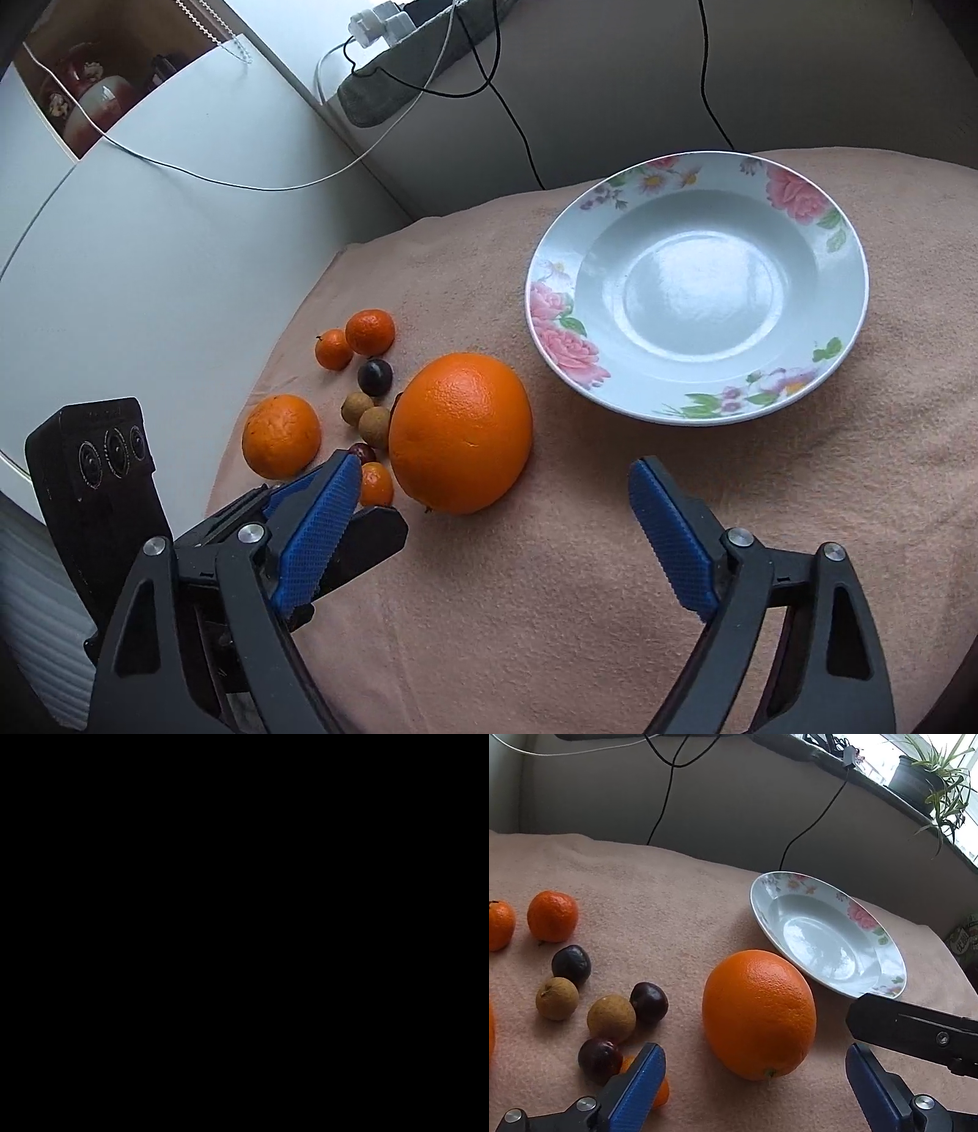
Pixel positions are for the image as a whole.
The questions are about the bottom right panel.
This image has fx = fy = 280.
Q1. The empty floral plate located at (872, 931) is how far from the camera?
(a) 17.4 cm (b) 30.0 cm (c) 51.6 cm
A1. (b) 30.0 cm

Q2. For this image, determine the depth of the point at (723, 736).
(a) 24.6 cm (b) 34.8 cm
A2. (b) 34.8 cm

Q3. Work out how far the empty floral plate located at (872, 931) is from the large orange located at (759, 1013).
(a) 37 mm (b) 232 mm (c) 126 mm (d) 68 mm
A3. (b) 232 mm

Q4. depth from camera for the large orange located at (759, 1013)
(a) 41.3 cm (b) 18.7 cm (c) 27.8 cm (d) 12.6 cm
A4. (d) 12.6 cm

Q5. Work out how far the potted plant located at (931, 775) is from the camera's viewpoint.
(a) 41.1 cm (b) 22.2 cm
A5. (a) 41.1 cm

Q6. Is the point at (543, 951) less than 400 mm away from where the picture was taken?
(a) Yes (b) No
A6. (a) Yes

